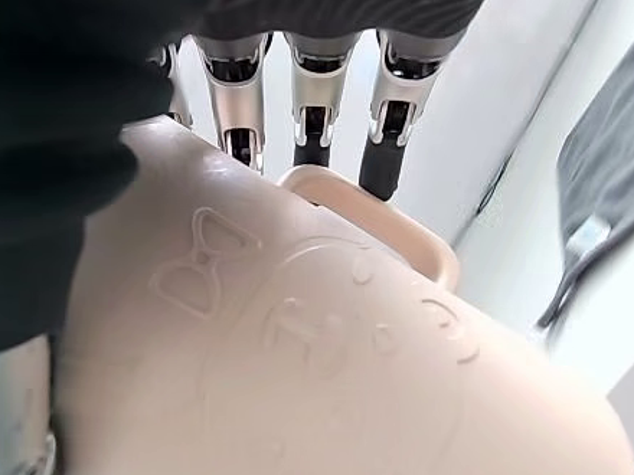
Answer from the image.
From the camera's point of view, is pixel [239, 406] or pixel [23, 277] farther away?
pixel [239, 406]
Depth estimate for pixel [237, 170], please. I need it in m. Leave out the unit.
0.100
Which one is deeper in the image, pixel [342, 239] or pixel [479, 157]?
pixel [479, 157]
